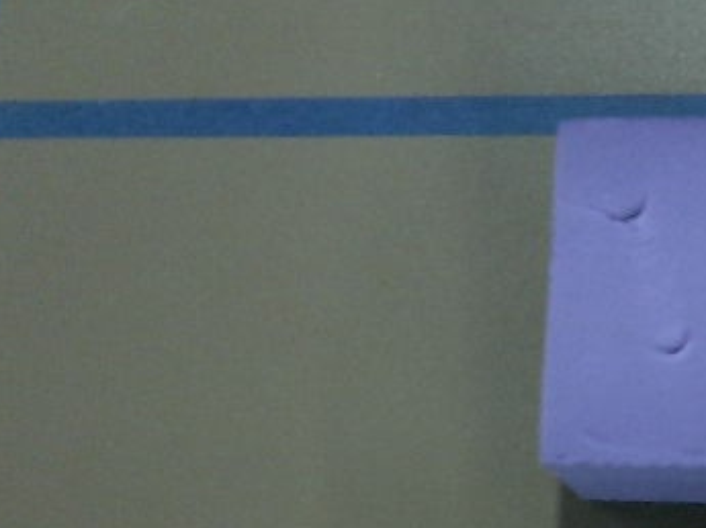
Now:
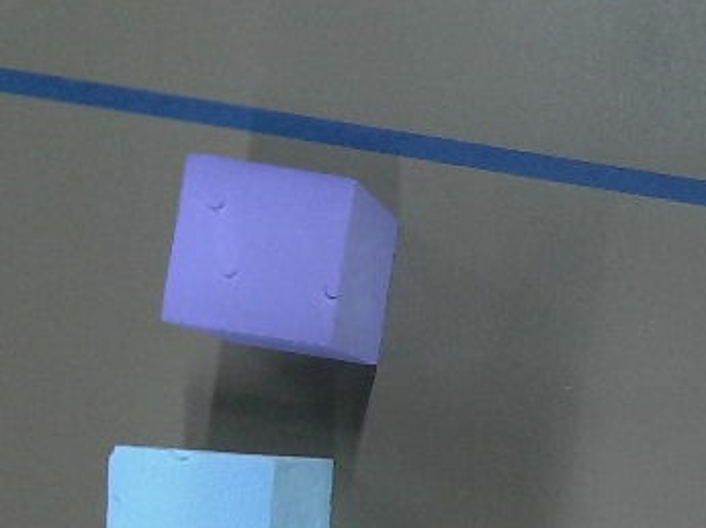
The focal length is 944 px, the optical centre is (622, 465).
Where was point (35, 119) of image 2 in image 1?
[204, 167]
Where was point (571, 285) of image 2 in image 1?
out of view
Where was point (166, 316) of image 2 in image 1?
[549, 454]
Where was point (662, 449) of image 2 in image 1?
out of view
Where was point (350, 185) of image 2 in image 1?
out of view
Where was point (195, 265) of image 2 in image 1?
[598, 337]
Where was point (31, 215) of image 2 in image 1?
[207, 326]
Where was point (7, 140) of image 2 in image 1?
[159, 207]
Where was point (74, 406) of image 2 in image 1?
out of view
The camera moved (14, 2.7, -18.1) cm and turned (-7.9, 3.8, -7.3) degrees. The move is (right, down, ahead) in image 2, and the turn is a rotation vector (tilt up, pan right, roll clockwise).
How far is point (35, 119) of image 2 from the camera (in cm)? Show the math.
Match in image 1: (204, 167)
Lens distortion: small
Without the rotation = (204, 167) rotated by (7.9, -3.8, 7.3) degrees = (153, -57)
Disparity in y = -57 − 119 = -176 px
Pixels from centre = -57 − 465 = -522 px
Depth = (focal length × move down − pixels from centre × move ahead) / disparity = (944 × 2.7 − (-522) × (-18.1)) / (-176) = (2548.8 − 9448.2) / (-176) = -6899.4 / (-176) = 39.2 cm
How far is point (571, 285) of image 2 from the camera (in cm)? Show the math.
Match in image 1: out of view, so can't triangulate
Depth by eye ≈ 39.2 cm
